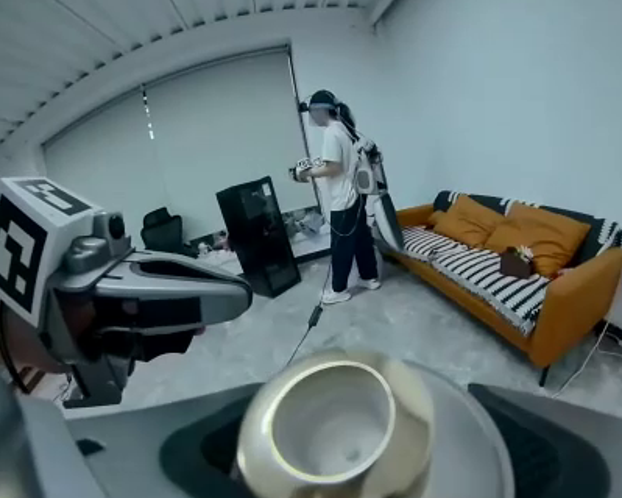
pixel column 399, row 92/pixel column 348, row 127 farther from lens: pixel column 399, row 92
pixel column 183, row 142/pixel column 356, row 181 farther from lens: pixel column 183, row 142
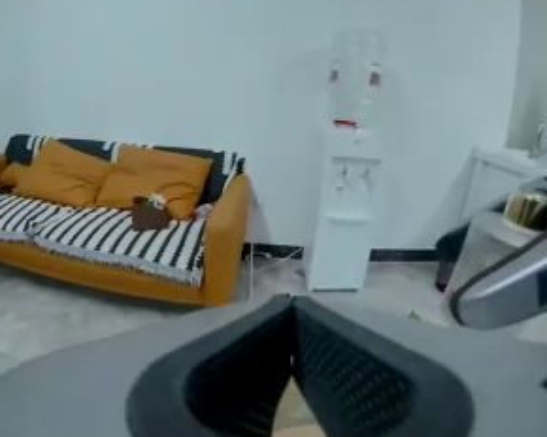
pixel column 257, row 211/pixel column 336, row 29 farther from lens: pixel column 257, row 211
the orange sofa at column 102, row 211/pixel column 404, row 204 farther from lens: pixel column 404, row 204
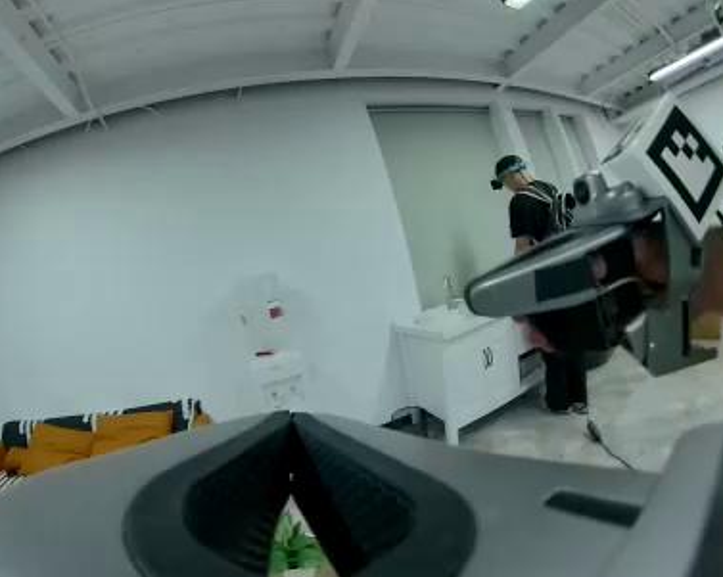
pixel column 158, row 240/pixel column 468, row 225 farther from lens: pixel column 468, row 225
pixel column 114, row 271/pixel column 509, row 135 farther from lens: pixel column 509, row 135
